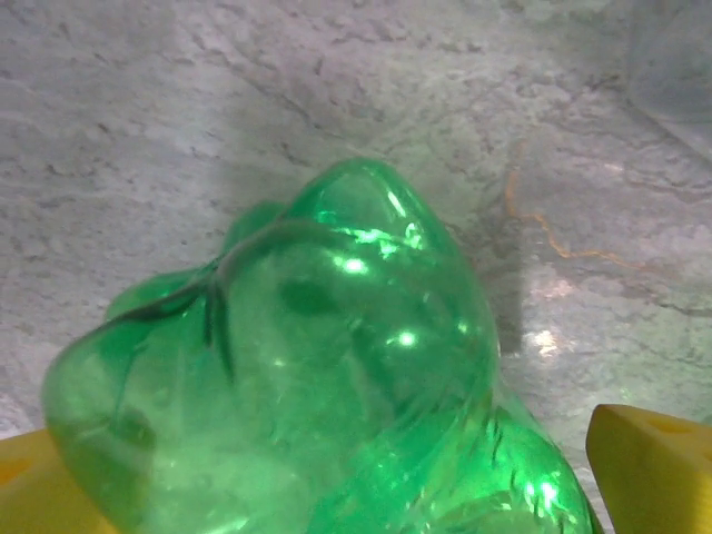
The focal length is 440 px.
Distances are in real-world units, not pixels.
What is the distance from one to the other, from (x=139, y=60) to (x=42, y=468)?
0.07 meters

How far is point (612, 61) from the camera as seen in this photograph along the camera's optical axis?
9.2 cm

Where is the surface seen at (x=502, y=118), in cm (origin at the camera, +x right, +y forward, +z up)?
(3.0, 9.3, 3.2)

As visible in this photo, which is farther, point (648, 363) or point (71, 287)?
point (648, 363)

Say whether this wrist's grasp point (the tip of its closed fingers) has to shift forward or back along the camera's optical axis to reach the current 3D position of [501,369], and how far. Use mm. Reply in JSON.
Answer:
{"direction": "forward", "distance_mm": 18}

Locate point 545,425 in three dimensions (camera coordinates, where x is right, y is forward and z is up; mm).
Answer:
(50, 118, -43)

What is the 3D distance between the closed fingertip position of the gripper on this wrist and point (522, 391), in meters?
0.05

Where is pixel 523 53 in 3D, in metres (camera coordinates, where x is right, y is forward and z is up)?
(0.034, 0.090, 0.044)

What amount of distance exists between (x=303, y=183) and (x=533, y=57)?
55 millimetres

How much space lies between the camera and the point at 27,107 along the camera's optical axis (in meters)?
0.08

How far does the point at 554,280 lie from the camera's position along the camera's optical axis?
0.346 feet

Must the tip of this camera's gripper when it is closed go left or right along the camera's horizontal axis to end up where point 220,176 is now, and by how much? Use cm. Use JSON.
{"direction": "left", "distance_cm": 3.1}

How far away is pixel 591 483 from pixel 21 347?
0.15 metres

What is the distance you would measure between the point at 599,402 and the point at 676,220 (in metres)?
0.05

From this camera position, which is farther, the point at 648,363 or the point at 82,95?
the point at 648,363

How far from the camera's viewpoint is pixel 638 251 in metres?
0.11

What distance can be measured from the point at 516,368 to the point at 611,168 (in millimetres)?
53

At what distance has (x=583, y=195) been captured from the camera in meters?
0.10

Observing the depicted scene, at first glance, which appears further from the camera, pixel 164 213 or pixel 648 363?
pixel 648 363

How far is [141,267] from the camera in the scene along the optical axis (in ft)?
0.31

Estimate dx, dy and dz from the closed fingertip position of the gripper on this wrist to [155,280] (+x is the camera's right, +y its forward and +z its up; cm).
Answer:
(-4.6, 0.2, 3.2)

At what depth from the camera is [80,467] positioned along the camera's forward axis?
72mm

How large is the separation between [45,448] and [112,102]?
0.06 meters

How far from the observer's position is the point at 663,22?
0.09 m

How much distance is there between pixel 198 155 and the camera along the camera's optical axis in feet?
0.29
